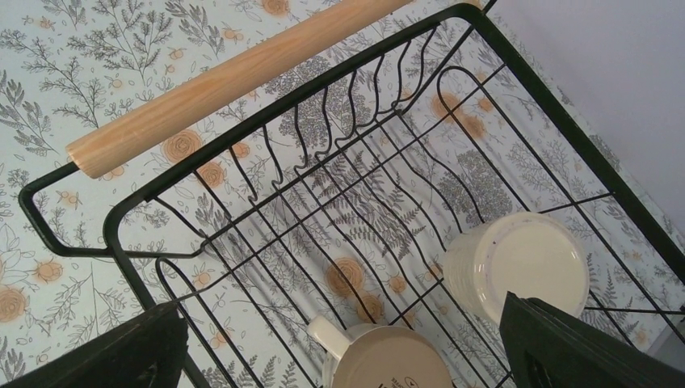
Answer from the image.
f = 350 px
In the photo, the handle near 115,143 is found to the left of the gripper.
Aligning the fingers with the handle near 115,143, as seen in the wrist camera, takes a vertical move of 2.7 cm up.
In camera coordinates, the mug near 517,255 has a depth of 28.0 cm.
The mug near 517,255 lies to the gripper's right.
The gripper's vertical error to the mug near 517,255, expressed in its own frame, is 9.1 cm down.
